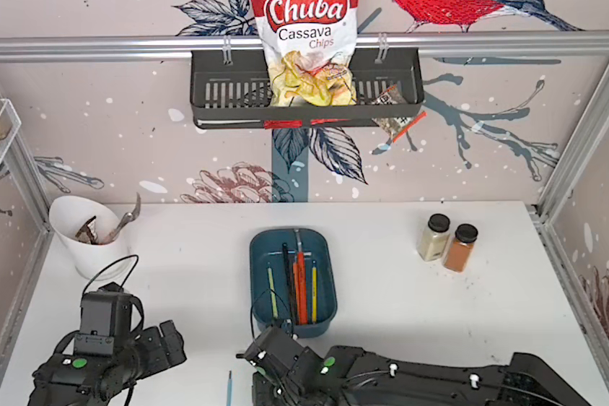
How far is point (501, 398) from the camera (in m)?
0.501
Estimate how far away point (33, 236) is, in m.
1.253
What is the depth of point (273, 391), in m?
0.771
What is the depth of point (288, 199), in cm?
127.0
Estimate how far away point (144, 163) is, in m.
1.182
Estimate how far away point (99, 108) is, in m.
1.086
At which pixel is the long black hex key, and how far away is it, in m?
(284, 245), 1.133 m
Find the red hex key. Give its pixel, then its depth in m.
(301, 261), 1.107 m
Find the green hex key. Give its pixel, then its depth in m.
(273, 285), 1.092 m
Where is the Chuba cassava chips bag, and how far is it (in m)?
(307, 20), 0.823 m
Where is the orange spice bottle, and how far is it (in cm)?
(458, 258), 110.0 cm
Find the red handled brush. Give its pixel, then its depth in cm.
(380, 149), 118.3 cm
